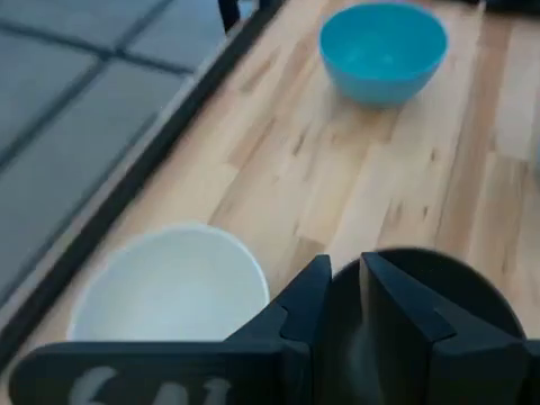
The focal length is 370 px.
- Sideways adjustment for the white bowl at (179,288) in inches? Don't use digits.
- left by five inches
- Say whether I should move up or down, in my camera's view, to point at the white bowl.
- down
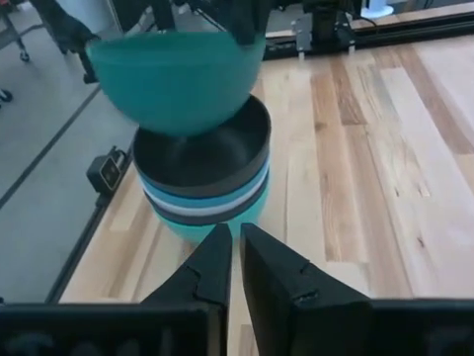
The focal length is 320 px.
- Sideways adjustment for the bright blue bowl at (190,232) in inches? Don't use digits.
- left by one inch
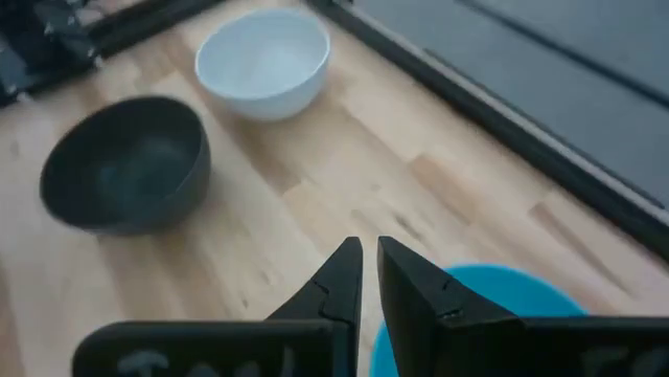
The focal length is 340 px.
- Sideways adjustment for the black bowl at (123,183) in inches? Don't use digits.
- left by nine inches
